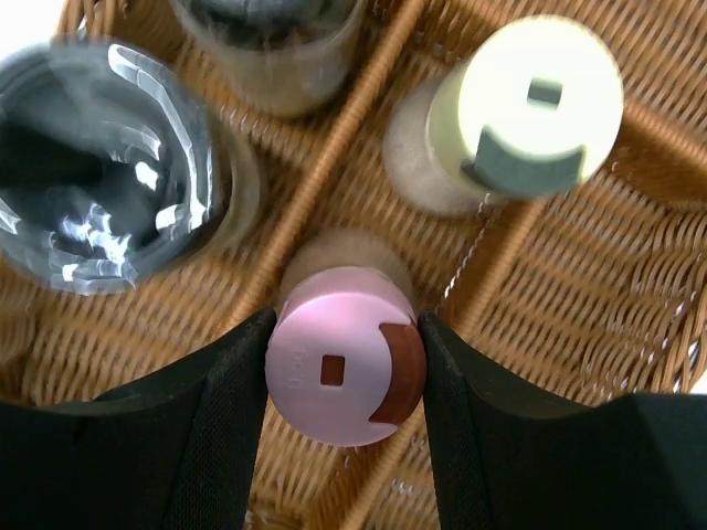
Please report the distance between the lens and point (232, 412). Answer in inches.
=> 4.0
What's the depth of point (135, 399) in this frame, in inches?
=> 2.9
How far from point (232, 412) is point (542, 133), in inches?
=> 4.2
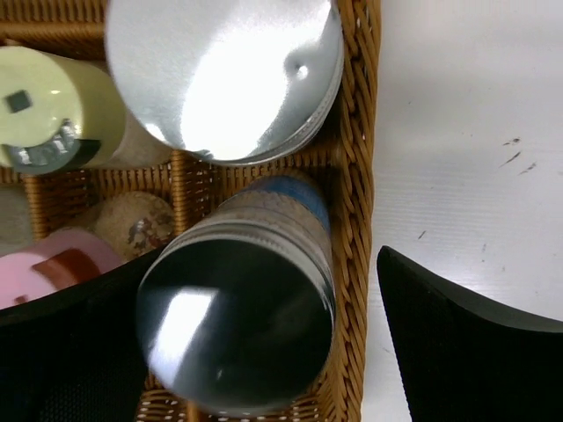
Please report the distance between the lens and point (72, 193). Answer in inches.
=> 8.7
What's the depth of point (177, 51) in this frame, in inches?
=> 3.1
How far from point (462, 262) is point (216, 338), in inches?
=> 8.9
